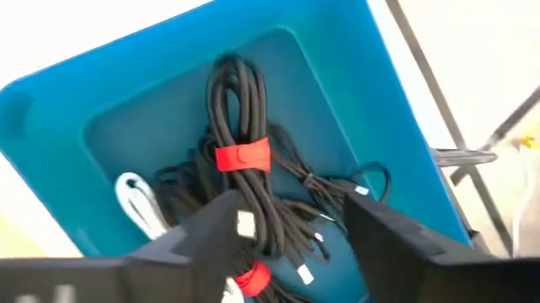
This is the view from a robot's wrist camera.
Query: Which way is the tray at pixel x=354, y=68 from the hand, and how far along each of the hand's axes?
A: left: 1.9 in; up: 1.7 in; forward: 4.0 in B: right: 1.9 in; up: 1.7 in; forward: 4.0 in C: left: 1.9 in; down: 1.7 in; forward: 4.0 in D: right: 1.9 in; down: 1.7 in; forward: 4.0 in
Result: B
